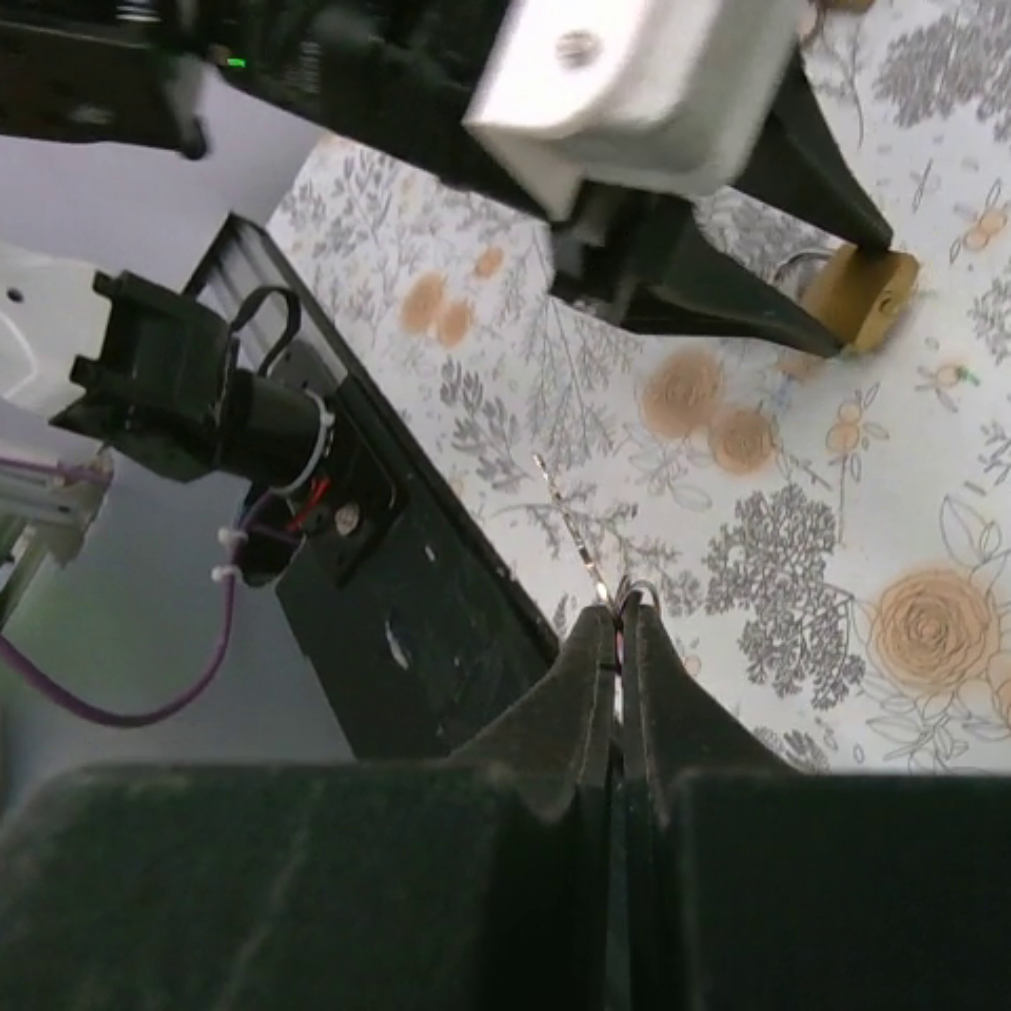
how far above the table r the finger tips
Approximately 152mm.
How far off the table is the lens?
Approximately 270mm.
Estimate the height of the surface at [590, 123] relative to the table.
Approximately 184mm.
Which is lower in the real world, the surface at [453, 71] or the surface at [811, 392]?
The surface at [811, 392].
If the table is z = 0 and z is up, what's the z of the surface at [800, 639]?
Approximately 0mm.
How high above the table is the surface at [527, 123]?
Approximately 187mm.
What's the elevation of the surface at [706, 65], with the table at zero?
Approximately 178mm.
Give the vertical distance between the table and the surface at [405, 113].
Approximately 167mm.
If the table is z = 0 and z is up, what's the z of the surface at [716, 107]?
Approximately 172mm.
